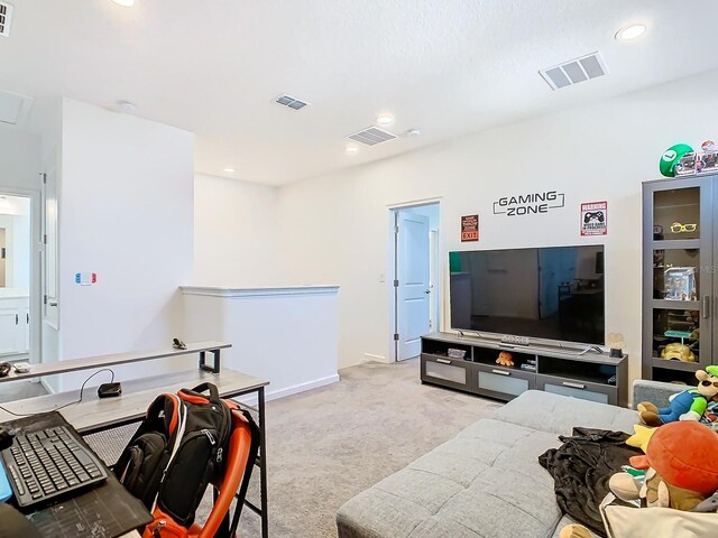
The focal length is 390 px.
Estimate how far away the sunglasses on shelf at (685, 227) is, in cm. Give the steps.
Opposite edges: (669, 227), (697, 227)
Actual span ≈ 20.3 cm
Span in pixels = 697 - 669 = 28 px
Depth = focal length * actual span / span in pixels = 390 * 20.3 / 28 = 282.8 cm
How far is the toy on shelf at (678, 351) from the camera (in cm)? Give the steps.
Opposite edges: (661, 352), (696, 356)
Actual span ≈ 26.0 cm
Span in pixels = sqrt((696 - 661)^2 + (356 - 352)^2) = 35 px
Depth = focal length * actual span / span in pixels = 390 * 26.0 / 35 = 289.7 cm
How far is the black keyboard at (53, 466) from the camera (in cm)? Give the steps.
Opposite edges: (11, 492), (100, 461)
Actual span ≈ 23.8 cm
Span in pixels = sqrt((100 - 11)^2 + (492 - 461)^2) = 94 px
Depth = focal length * actual span / span in pixels = 390 * 23.8 / 94 = 98.7 cm
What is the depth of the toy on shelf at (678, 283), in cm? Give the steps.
Opposite edges: (680, 266), (680, 300)
Actual span ≈ 25.1 cm
Span in pixels = 300 - 266 = 34 px
Depth = focal length * actual span / span in pixels = 390 * 25.1 / 34 = 287.9 cm
